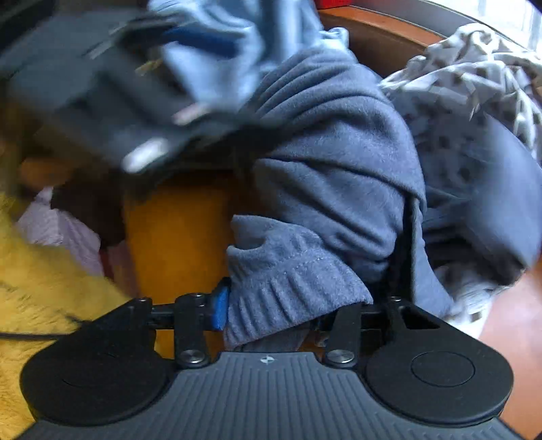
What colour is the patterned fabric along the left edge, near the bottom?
Yellow
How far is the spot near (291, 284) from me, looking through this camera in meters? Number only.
0.11
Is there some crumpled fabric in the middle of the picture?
Yes, there is a crumpled piece of fabric in the middle.
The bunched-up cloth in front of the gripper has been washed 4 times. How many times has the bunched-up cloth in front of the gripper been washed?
It has been washed 4 times.
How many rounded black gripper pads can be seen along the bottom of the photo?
There are two rounded black pads along the bottom.
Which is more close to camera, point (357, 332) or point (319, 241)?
point (357, 332)
